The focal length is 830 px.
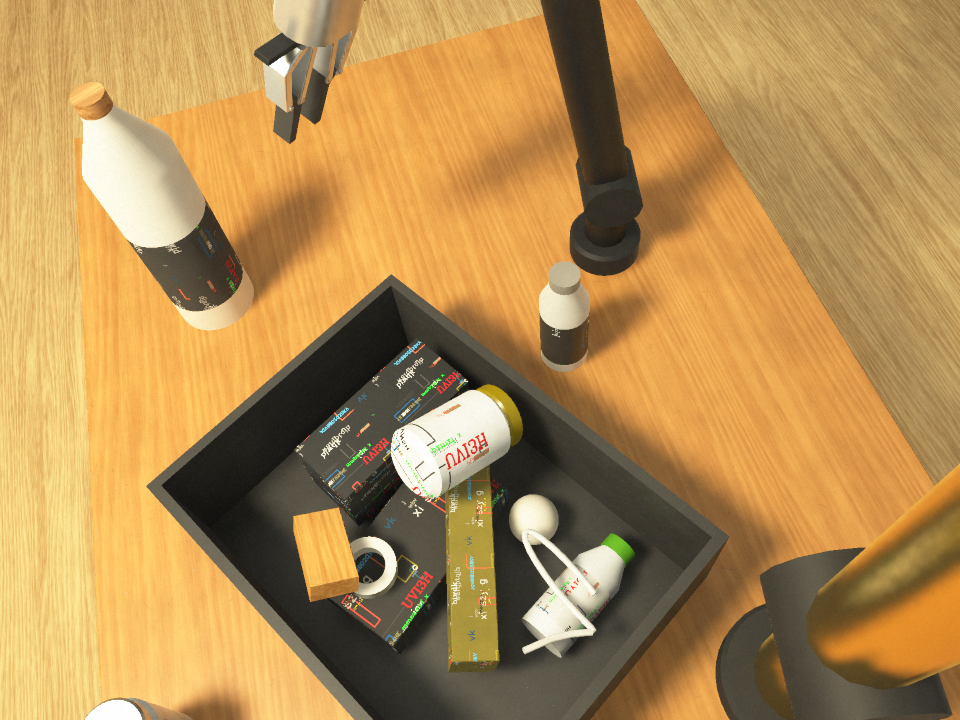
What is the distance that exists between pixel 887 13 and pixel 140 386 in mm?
2017

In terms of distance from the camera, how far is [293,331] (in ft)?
3.09

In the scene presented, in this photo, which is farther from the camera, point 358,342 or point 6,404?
point 6,404

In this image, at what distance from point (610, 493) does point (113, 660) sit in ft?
1.61

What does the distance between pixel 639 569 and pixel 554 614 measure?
107 millimetres

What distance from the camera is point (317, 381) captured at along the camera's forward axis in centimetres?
81.8

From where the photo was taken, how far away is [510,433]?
72.9 centimetres

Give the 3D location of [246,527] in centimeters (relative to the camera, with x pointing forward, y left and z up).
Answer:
(82.6, 23.3, -16.7)

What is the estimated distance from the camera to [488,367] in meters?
0.77

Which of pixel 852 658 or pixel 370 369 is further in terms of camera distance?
pixel 370 369

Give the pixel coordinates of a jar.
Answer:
[456,440]

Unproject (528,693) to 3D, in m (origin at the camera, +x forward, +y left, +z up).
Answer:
(0.727, -0.043, -0.293)

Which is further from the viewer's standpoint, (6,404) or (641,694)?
(6,404)

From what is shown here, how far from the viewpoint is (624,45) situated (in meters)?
1.13

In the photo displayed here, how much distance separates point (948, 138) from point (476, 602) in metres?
1.72

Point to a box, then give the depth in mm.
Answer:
(369, 428), 768 mm

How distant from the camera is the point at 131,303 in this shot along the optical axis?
3.222 feet

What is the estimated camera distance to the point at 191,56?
7.243 ft

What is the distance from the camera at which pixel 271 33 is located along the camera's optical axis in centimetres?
222.8
